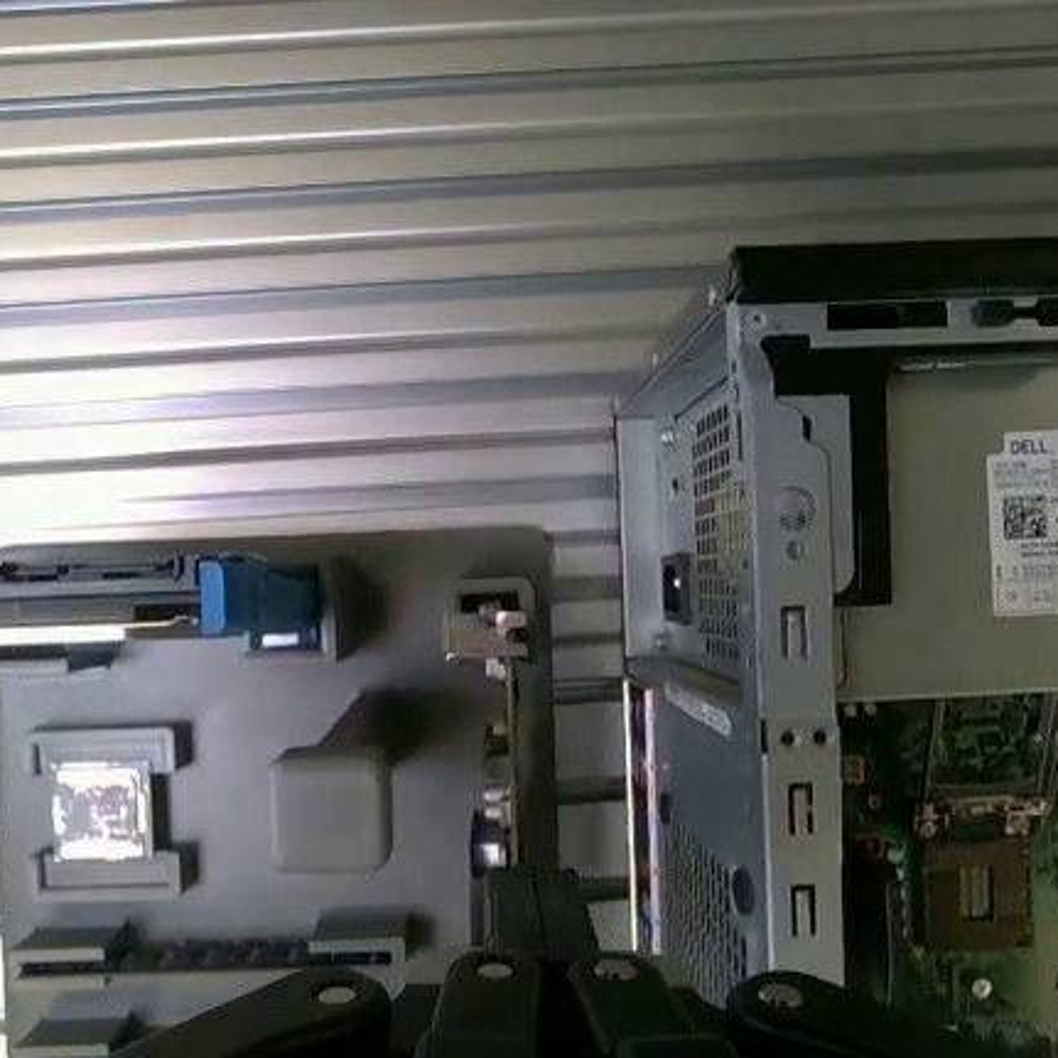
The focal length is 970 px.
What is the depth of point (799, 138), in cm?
37.5
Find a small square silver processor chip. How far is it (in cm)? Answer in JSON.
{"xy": [101, 799], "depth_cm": 36.0}
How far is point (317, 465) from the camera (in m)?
0.378
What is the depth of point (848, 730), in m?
0.361
